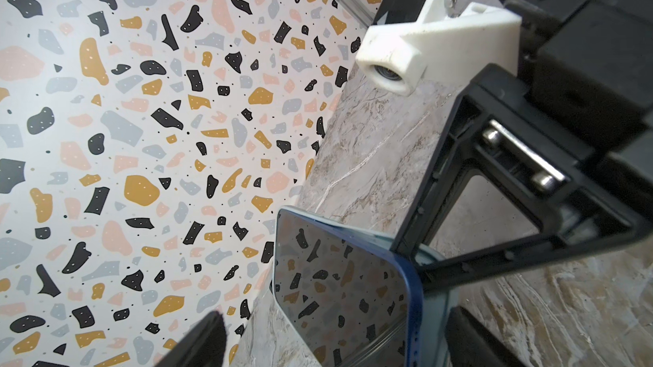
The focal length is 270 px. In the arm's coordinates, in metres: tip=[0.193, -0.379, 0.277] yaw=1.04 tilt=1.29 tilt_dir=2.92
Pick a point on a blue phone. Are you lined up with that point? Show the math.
Blue phone: at (348, 295)
Where the gripper would land if lowered straight down: (381, 340)
Offset right in the picture ≈ -0.016 m
Offset up in the picture ≈ 0.020 m
Picture right, in the arm's axes = (cos(yaw), sin(yaw)) = (cos(1.04), sin(1.04)) = (0.506, 0.862)
Picture up, in the arm's axes = (-sin(yaw), cos(yaw)) = (-0.862, 0.506)
Move = offset right · picture right + offset up · picture up = -0.016 · (0.506, 0.862) + 0.020 · (-0.862, 0.506) = (-0.025, -0.004) m
Goal = tip + move = (0.193, -0.379) + (-0.025, -0.004) = (0.168, -0.383) m
Distance to move = √((-0.025)² + (-0.004)²) = 0.025 m
Lined up (within 0.02 m)? 0.025 ≥ 0.02, so no
